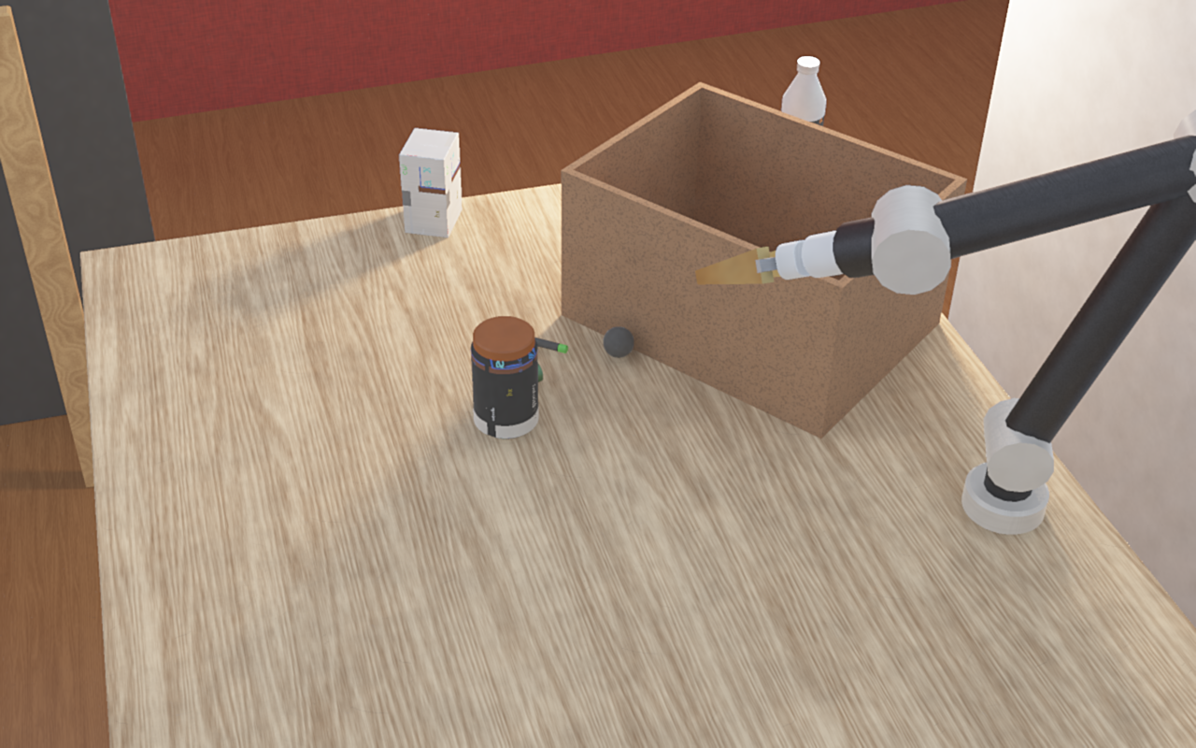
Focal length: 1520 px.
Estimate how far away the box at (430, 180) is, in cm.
211.4
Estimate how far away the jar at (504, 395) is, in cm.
180.7
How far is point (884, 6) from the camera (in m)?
4.856
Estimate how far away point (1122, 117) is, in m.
2.094
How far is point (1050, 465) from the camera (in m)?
1.633
